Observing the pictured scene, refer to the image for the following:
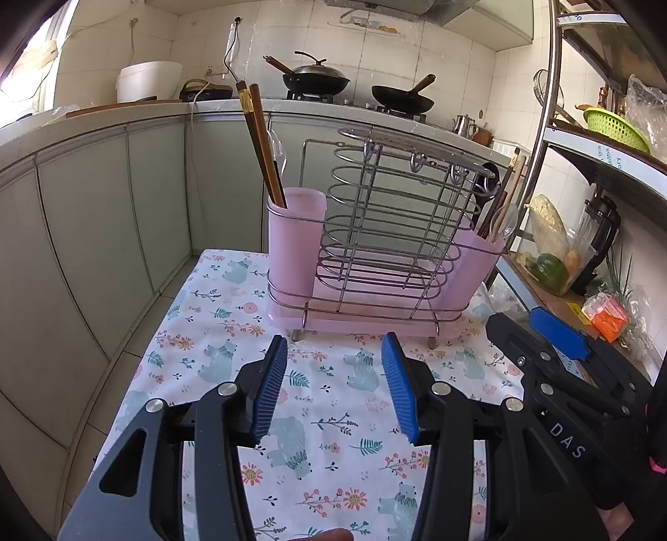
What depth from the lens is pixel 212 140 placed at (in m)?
0.868

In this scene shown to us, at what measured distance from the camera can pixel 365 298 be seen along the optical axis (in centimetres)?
33.1

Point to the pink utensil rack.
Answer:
(375, 258)

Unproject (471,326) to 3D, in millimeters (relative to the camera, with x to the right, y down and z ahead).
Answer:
(224, 90, 368)

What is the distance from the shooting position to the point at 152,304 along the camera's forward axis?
861 millimetres

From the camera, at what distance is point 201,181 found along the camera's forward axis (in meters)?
0.965

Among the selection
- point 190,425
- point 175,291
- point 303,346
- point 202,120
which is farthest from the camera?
point 175,291

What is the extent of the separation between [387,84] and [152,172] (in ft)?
4.225

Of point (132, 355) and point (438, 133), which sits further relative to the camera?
point (438, 133)

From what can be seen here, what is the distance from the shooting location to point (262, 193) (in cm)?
101.2

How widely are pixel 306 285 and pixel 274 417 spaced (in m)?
0.150

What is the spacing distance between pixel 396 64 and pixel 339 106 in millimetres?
739

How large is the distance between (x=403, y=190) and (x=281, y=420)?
972 mm

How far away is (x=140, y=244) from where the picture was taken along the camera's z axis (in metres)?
0.725

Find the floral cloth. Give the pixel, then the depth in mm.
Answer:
(217, 316), 312 mm

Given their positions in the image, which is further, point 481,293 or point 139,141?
point 139,141

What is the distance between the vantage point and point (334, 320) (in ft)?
0.986

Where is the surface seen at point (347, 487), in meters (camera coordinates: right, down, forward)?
(0.012, 0.190, 0.166)

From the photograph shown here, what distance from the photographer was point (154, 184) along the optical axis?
739 millimetres
